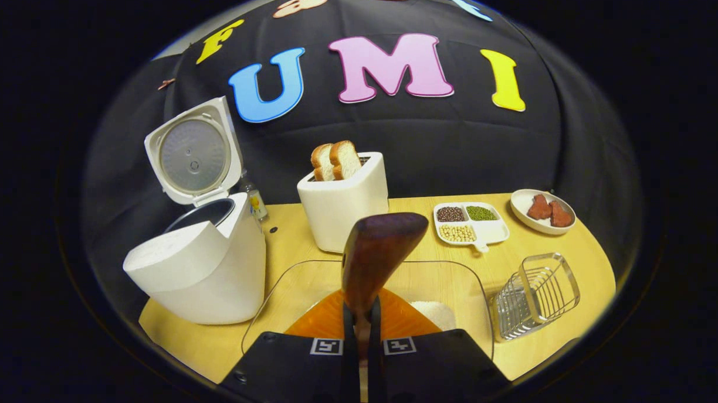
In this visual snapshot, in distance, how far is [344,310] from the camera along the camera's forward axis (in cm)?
9.3

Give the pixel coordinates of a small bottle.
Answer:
(255, 202)

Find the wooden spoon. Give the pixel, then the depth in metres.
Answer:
(377,249), 0.068 metres

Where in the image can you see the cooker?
(201, 266)

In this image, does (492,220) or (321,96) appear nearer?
(492,220)

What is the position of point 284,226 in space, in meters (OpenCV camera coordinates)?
(-0.205, 0.077, 0.486)

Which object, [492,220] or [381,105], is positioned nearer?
[492,220]

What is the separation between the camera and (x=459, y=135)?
1.590 ft

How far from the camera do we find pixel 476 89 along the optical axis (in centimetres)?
39.9

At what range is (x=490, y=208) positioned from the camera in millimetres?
382

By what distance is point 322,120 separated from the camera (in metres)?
0.535

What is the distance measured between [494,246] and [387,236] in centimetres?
33.9

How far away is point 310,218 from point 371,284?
26.5cm

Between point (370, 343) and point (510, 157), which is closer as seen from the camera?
point (370, 343)

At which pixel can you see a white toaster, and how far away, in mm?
(342,202), 282 mm

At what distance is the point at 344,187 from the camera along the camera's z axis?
273 millimetres

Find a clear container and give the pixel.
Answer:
(277, 296)

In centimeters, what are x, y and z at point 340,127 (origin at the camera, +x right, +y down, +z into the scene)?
(-5.7, -26.1, 53.8)

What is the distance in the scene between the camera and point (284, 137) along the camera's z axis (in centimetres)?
57.3

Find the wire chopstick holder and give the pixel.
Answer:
(535, 296)

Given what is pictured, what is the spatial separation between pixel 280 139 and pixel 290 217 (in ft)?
1.015

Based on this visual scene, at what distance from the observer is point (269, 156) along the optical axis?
61.1 cm

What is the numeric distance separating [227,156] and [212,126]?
0.085 metres
